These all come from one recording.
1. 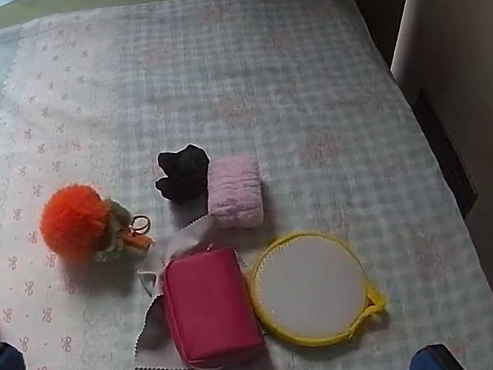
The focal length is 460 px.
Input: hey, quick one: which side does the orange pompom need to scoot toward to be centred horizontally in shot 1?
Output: Right.
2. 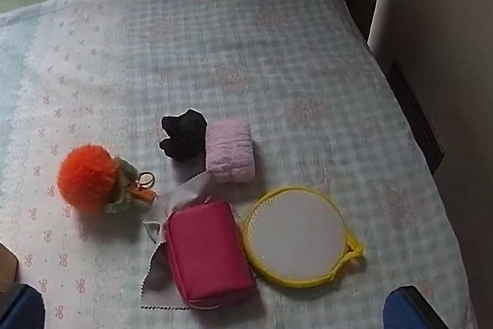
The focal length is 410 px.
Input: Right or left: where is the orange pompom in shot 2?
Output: Left.
